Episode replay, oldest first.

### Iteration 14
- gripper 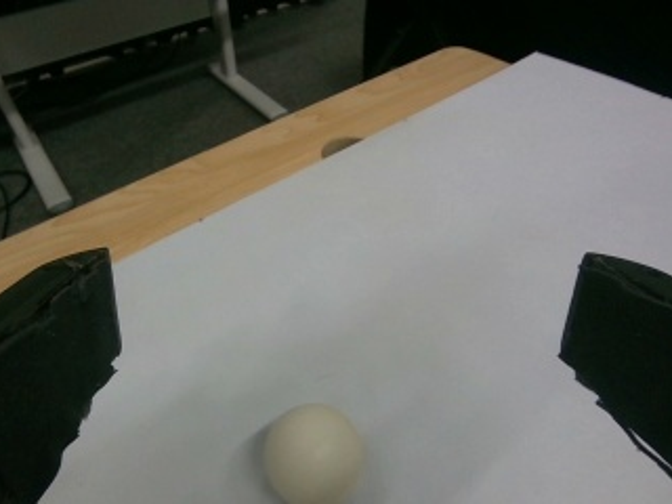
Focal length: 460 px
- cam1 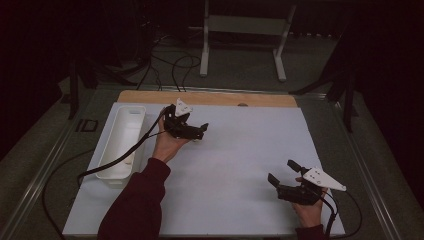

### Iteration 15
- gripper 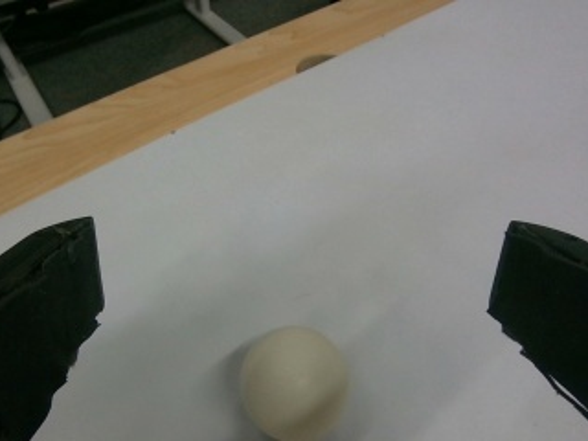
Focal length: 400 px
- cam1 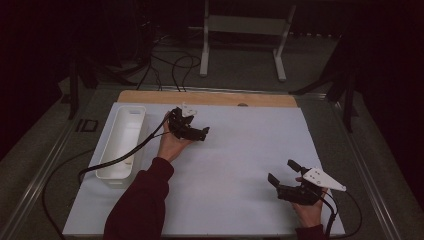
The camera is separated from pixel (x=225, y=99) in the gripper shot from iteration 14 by 164.6 cm.
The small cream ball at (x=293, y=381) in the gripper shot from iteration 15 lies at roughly 13.1 cm from the camera.
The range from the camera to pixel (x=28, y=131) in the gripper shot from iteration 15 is 28.3 cm.
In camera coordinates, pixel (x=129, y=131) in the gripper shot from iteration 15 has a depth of 28.8 cm.
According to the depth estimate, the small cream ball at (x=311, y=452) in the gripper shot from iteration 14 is 16.9 cm from the camera.
